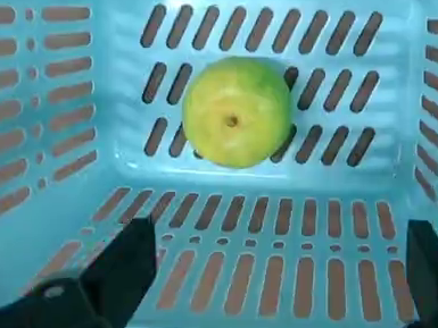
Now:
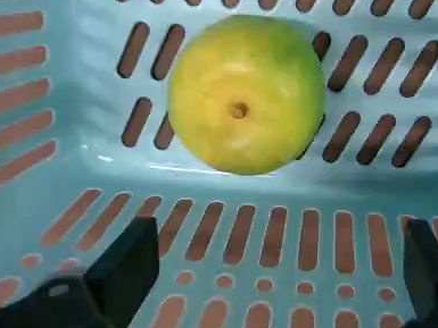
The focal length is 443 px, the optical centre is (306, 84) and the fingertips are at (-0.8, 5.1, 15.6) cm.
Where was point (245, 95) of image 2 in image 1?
[235, 111]
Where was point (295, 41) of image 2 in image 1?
[269, 73]
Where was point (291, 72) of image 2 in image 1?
[267, 93]
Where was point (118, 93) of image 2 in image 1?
[142, 115]
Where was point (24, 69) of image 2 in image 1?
[78, 98]
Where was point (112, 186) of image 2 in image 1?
[137, 185]
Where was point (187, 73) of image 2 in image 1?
[195, 97]
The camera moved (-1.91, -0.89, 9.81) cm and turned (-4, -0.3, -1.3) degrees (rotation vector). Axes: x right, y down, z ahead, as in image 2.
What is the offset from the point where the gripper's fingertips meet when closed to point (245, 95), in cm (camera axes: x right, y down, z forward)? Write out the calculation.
In image 1: (235, 111)
Lens distortion: small
Corrected for the turn = (235, 111) rotated by (4, 0.3, 1.3) degrees = (237, 78)
Shift in y = 78 − 95 = -17 px
Pixels from centre = 78 − 84 = -6 px
Depth = (focal length × move down − pixels from centre × move ahead) ÷ shift = (443 × (-0.89) − (-6) × 9.81) ÷ (-17) = (-394.27 − (-58.86)) ÷ (-17) = -335.41 ÷ (-17) = 19.7 cm
Right of the camera = (x − centre x) × depth ÷ focal length = (245 − 306) × 19.7 ÷ 443 = -2.7 cm
Down from the camera = (y − centre y) × depth ÷ focal length = (95 − 84) × 19.7 ÷ 443 = 0.5 cm
From the fingertips = (right, down, depth) − fingertips = (-2.7, 0.5, 19.7) − (-0.8, 5.1, 15.6) = (-1.9, -4.6, 4.1) cm
Between the fingers? no
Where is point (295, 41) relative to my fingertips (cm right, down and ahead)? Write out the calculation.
In image 1: (269, 73)
Lens distortion: small
Corrected for the turn = (269, 73) rotated by (4, 0.3, 1.3) degrees = (272, 41)
Shift in x = 272 − 295 = -23 px
Pixels from centre = 272 − 306 = -34 px
Depth = (focal length × move right − pixels from centre × move ahead) ÷ shift = (443 × (-1.91) − (-34) × 9.81) ÷ (-23) = (-846.13 − (-333.54)) ÷ (-23) = -512.59 ÷ (-23) = 22.3 cm
Right of the camera = (x − centre x) × depth ÷ focal length = (295 − 306) × 22.3 ÷ 443 = -0.6 cm
Down from the camera = (y − centre y) × depth ÷ focal length = (41 − 84) × 22.3 ÷ 443 = -2.2 cm
From the fingertips = (right, down, depth) − fingertips = (-0.6, -2.2, 22.3) − (-0.8, 5.1, 15.6) = (0.2, -7.3, 6.7) cm
Between the fingers? no
